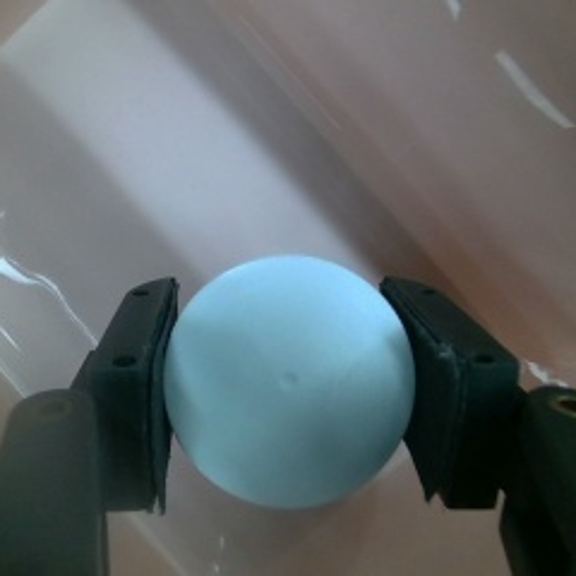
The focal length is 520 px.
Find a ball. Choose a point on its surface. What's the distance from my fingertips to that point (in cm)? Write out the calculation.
Where the fingertips would meet: at (273, 317), depth: about 11.2 cm
Ball: at (286, 356), depth: about 8.2 cm
Ahead = object depth - fingertip depth = 8.2 - 11.2 = -3.0 cm
Right of the fingertips: about 0.0 cm
Down from the fingertips: about 0.4 cm
Total distance = sqrt(ahead^2 + right^2 + down^2) = sqrt((-3.0)^2 + 0.0^2 + 0.4^2) = 3.0 cm
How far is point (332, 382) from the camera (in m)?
0.081
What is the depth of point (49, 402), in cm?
7.0
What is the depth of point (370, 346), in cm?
8.3
